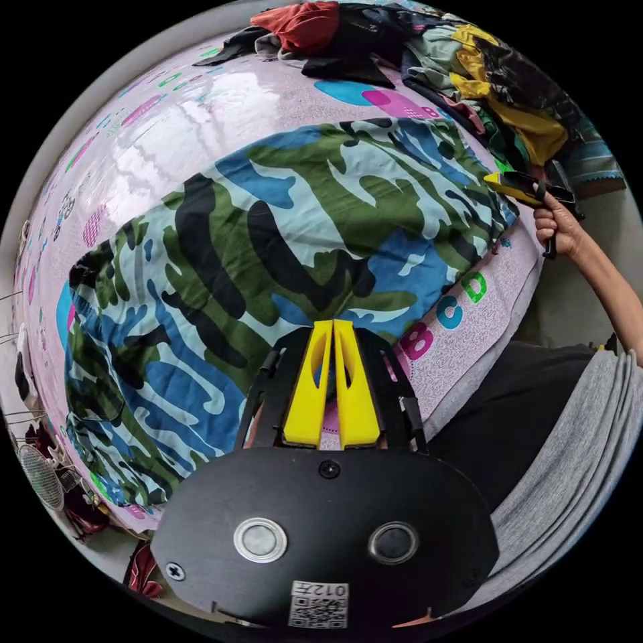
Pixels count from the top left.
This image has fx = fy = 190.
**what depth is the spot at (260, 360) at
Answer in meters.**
0.179

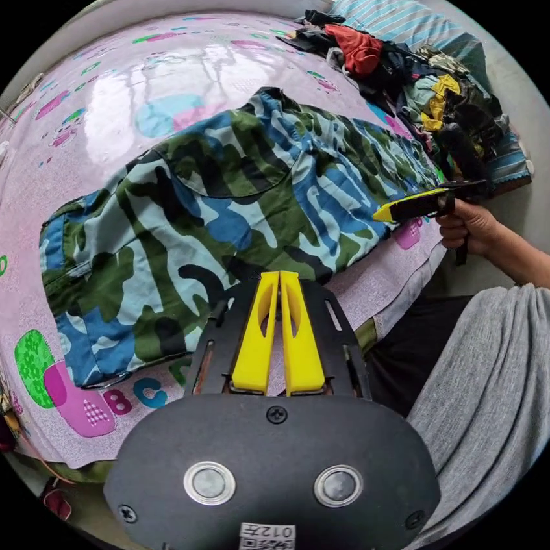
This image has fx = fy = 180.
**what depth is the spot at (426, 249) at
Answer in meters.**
0.388

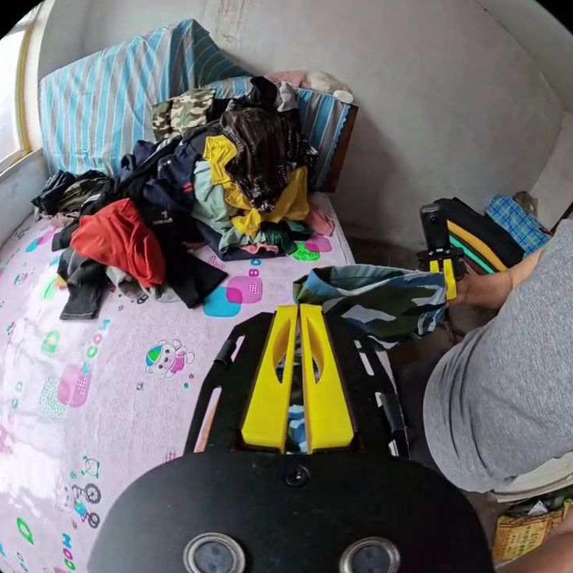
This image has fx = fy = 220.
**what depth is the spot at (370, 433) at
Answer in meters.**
0.057

